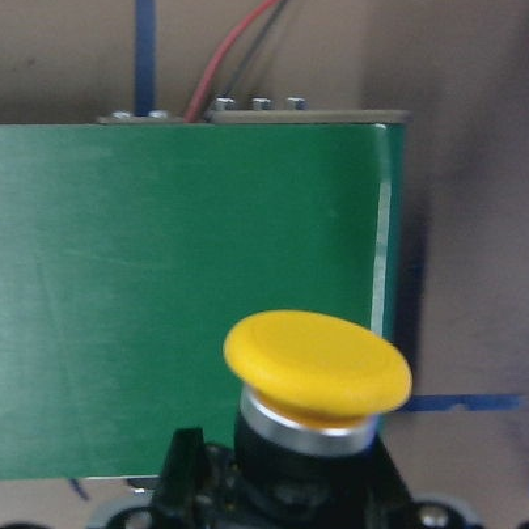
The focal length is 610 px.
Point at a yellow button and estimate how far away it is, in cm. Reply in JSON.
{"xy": [320, 369], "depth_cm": 12.7}
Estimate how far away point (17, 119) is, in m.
0.30
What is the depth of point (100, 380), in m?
0.26
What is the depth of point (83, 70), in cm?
30.1
